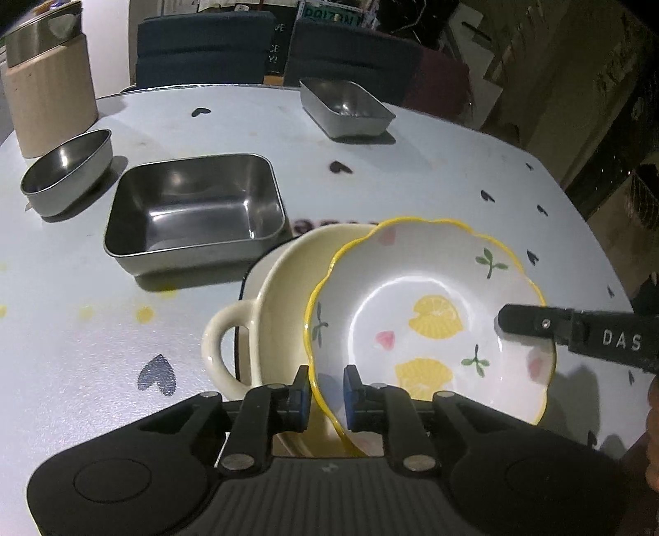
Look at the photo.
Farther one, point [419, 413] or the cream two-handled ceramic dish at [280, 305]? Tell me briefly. the cream two-handled ceramic dish at [280, 305]
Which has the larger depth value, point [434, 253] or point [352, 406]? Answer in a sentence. Point [434, 253] is further.
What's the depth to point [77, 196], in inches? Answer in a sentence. Its depth is about 8.6 in.
